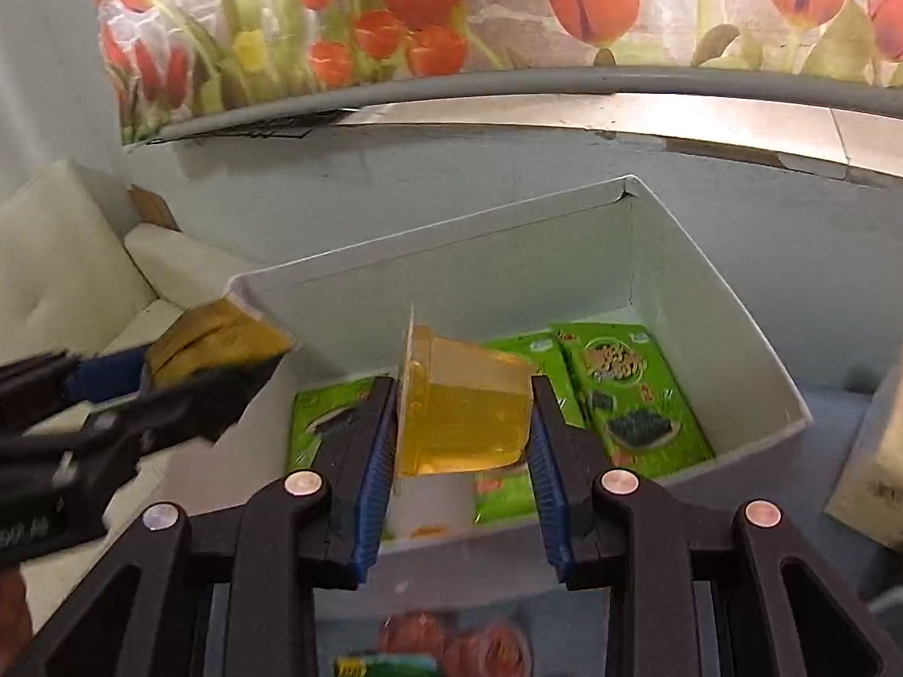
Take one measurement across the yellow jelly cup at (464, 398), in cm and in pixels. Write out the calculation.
Actual size ≈ 3.1 cm
Edge pixels: (401, 395), (533, 403)
Size in the image = sqrt((533 - 401)^2 + (403 - 395)^2) = 132 px
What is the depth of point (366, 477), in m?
0.08
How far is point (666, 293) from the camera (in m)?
0.28
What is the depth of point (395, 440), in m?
0.10
